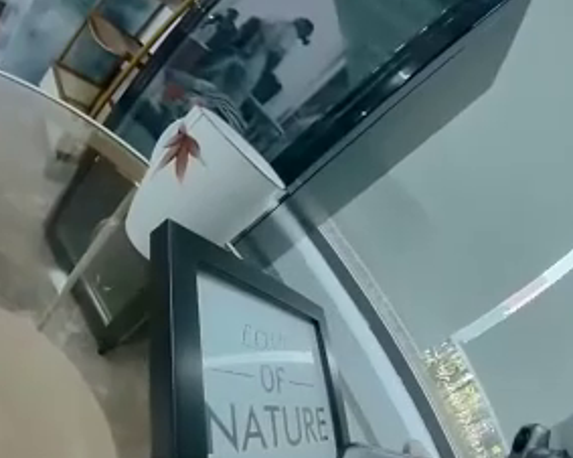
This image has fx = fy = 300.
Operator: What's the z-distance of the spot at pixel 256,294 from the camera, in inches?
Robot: 6 inches
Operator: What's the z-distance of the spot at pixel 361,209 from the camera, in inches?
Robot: 44 inches
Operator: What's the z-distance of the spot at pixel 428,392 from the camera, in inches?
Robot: 40 inches
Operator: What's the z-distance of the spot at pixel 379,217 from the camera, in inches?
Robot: 43 inches
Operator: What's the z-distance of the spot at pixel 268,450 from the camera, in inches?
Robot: 4 inches
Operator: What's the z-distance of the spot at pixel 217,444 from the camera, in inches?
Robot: 4 inches
